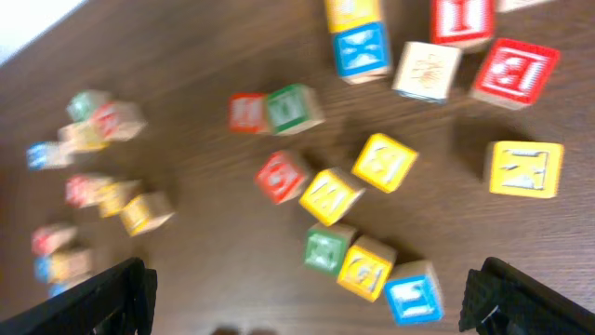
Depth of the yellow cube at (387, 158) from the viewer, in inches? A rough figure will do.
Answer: 8
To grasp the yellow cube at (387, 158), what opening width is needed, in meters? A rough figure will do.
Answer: 0.03
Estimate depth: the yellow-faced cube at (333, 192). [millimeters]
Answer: 218
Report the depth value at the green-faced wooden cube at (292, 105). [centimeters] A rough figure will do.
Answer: 23
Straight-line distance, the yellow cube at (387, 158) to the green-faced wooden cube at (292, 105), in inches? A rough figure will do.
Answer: 3
